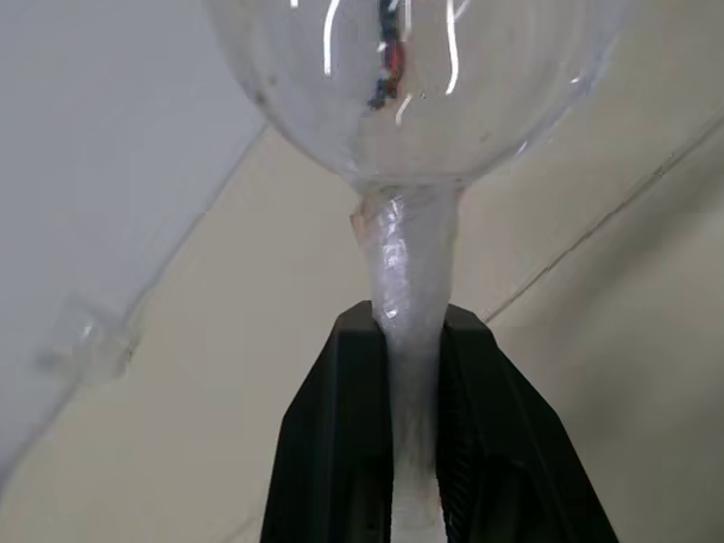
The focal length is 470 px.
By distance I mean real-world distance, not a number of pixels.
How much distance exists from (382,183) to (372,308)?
0.021 m

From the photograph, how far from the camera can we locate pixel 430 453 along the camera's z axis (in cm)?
7.9

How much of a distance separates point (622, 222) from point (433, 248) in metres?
0.121

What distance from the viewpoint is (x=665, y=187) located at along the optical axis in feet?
0.532

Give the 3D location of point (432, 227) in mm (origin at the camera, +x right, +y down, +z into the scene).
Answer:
(11, -7, 76)

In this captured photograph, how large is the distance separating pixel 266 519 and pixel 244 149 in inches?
20.62

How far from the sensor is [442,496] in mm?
74

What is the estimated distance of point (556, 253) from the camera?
0.586 feet

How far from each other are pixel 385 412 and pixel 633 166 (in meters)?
0.153

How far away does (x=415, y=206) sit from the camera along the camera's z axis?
7.4 cm

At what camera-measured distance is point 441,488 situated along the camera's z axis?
0.075 metres

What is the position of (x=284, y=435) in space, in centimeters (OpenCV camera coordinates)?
(-1.1, 2.2, 6.4)

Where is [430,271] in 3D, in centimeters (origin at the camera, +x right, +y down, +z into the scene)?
(1.1, 0.0, 7.7)

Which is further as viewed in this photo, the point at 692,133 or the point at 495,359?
the point at 692,133

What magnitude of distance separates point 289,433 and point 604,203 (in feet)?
0.508

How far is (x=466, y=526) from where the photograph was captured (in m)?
0.066

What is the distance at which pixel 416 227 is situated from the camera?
0.247 feet

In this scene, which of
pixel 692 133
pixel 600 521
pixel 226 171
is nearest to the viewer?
pixel 600 521

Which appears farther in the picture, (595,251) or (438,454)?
(595,251)

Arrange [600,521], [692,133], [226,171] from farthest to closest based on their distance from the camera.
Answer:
[226,171], [692,133], [600,521]

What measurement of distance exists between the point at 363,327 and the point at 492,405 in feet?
0.075

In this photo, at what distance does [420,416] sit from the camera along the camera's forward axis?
0.078 meters
